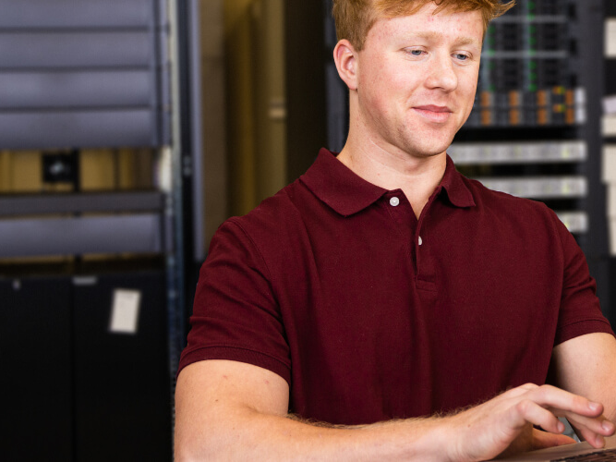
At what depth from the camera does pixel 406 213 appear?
4.21 feet

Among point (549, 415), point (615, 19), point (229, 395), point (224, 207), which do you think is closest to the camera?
point (549, 415)

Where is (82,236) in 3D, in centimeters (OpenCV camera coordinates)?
(-51, 1, 305)

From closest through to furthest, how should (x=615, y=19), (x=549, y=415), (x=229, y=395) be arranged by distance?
(x=549, y=415) → (x=229, y=395) → (x=615, y=19)

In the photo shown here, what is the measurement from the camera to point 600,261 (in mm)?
2987

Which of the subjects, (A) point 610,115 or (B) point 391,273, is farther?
(A) point 610,115

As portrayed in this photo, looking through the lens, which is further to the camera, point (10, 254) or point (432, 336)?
point (10, 254)

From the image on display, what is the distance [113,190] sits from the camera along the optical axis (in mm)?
3099

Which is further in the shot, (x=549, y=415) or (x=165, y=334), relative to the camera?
(x=165, y=334)

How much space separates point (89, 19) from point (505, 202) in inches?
72.0

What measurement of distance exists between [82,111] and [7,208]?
0.90ft

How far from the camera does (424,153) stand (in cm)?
126

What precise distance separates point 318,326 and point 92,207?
187 cm

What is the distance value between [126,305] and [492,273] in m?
1.86

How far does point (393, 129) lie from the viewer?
4.11 feet

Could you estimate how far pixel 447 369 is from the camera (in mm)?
1281

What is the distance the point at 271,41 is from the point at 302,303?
242 centimetres

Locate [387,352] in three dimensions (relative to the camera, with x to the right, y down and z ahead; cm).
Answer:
(8, 12, 125)

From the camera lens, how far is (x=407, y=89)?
1.23 m

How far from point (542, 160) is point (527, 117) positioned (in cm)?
11

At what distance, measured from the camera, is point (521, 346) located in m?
1.30

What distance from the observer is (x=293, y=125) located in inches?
134

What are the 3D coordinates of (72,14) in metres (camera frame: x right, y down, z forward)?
(-0.53, -0.49, 2.99)
